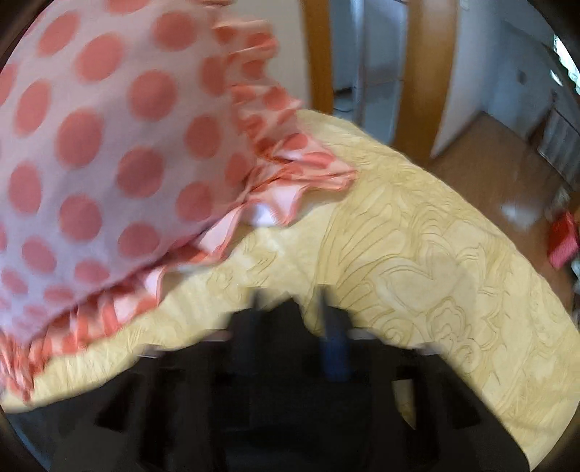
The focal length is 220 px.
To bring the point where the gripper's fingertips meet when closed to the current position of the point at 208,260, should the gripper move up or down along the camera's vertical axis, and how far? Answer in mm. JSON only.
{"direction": "up", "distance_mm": 21}

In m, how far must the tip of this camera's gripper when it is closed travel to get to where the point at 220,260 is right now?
0.050

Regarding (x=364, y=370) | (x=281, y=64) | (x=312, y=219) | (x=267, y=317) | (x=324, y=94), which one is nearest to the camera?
(x=364, y=370)

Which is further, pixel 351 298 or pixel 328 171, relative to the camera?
pixel 328 171

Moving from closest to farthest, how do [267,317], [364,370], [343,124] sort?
[364,370], [267,317], [343,124]

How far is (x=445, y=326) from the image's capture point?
95 millimetres

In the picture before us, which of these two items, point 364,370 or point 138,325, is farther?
point 138,325

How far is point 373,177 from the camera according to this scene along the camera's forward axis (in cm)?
16.3

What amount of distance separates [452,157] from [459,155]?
87 millimetres

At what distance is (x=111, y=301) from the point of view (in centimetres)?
12.5

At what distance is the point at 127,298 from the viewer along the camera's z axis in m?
0.126

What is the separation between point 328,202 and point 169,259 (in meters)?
0.115

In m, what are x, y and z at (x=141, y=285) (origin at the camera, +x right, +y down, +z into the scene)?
(-0.103, 0.035, 0.129)

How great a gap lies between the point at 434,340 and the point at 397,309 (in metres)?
0.030

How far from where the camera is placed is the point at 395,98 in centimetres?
88.6

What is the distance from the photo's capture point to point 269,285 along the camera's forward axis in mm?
125

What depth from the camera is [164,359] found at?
0.066 m

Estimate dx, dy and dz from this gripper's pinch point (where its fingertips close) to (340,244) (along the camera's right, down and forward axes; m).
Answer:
(0.030, -0.031, 0.004)

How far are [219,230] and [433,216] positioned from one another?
0.491 feet

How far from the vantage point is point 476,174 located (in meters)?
0.921

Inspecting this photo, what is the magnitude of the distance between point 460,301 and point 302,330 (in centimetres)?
9.9

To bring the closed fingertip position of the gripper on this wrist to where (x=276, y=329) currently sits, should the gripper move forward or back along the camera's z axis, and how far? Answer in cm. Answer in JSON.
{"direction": "back", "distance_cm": 3.2}

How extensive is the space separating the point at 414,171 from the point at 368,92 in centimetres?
90.4

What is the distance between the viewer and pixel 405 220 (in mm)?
138

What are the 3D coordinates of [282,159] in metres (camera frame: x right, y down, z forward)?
(-0.005, -0.061, 0.175)

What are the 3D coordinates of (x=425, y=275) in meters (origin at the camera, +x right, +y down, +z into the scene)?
(0.082, 0.024, 0.115)

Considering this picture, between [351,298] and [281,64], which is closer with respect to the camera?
[351,298]
